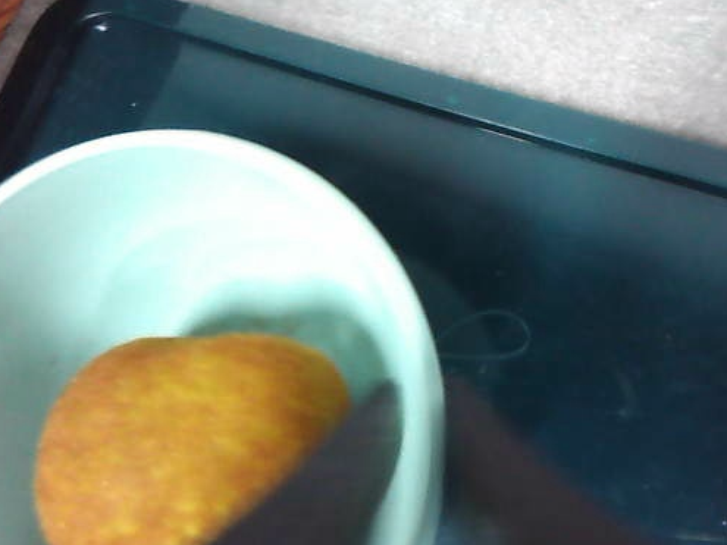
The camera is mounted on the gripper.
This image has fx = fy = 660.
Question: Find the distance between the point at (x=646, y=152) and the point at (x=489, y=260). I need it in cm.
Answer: Estimated: 4.8 cm.

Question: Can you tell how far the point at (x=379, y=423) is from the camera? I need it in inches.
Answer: Depth: 4.1 in.

